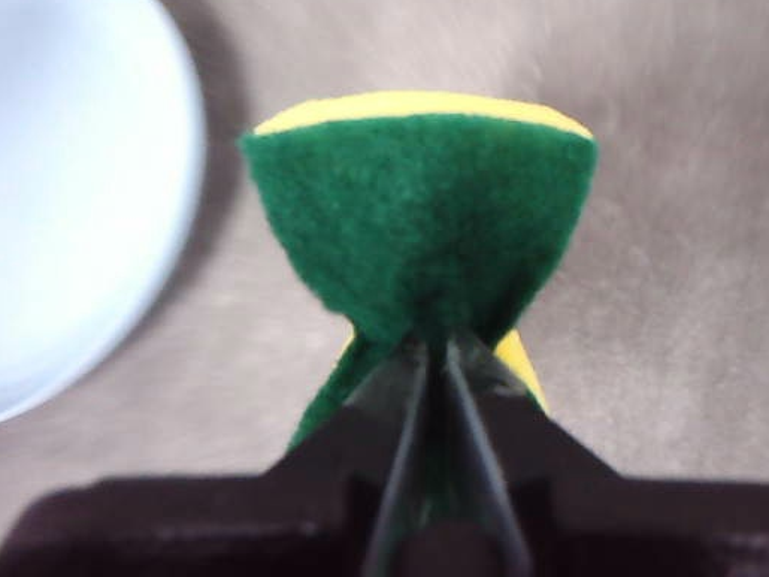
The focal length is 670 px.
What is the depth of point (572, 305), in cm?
24.8
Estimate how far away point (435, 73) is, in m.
0.267
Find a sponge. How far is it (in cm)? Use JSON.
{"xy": [423, 210], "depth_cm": 13.0}
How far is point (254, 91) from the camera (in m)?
0.273
